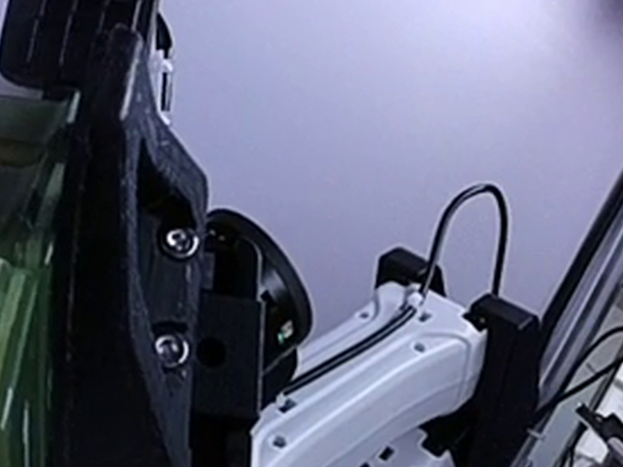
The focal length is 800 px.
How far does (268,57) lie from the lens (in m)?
0.574

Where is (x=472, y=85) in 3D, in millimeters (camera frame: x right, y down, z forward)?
(129, -119, 628)

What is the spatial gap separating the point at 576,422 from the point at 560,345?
86 millimetres

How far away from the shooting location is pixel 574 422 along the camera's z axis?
2.274 ft

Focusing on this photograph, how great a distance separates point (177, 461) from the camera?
0.129 meters

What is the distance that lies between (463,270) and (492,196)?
66 mm

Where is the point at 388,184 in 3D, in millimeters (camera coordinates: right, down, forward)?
(59, -38, 617)

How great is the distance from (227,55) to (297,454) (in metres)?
0.316

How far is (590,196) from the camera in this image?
0.679 meters

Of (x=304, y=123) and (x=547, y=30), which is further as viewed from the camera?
(x=547, y=30)

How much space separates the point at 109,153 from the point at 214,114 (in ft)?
1.573

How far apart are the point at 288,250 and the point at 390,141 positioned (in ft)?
0.377

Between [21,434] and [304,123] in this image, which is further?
[304,123]

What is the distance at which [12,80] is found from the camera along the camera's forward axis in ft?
0.560

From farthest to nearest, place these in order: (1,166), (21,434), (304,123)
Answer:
1. (304,123)
2. (1,166)
3. (21,434)

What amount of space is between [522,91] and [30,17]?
0.535 m

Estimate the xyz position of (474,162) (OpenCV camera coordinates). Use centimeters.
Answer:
(13.2, -5.8, 63.9)

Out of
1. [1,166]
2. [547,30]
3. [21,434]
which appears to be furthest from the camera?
[547,30]

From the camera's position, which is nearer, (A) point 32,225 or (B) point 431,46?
(A) point 32,225

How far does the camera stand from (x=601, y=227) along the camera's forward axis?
2.233 ft

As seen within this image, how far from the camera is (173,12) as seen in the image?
548mm

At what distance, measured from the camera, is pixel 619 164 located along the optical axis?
0.685m

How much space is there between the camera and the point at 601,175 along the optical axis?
2.233 feet
